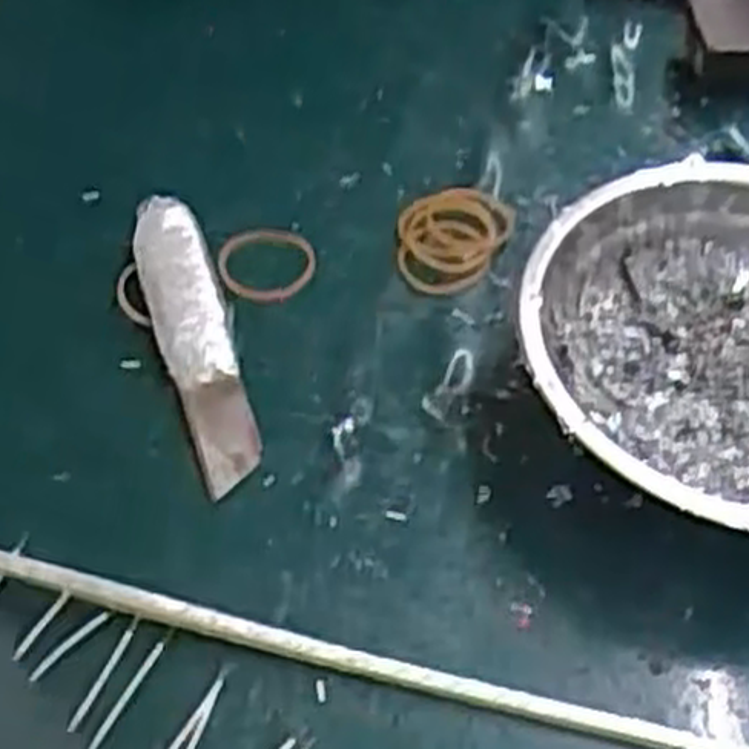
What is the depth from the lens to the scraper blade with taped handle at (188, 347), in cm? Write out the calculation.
Edges: (153, 195), (238, 485)
Physical span across the view: about 9.1 cm
Apparent span = sqrt((238 - 153)^2 + (485 - 195)^2) = 302 px
Focal length: about 1200 px
Depth = focal length * physical span / apparent span = 1200 * 9.1 / 302 = 36.2 cm
